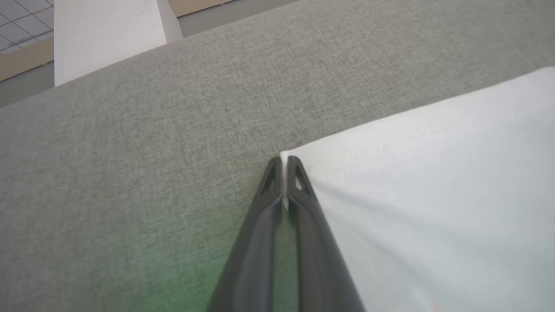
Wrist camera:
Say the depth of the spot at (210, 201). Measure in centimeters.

8.6 centimeters

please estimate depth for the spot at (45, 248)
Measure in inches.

3.0 inches

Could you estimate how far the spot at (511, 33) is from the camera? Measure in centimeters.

10.4 centimeters

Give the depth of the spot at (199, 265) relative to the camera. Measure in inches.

3.1 inches

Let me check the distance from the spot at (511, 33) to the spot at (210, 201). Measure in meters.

0.172 meters

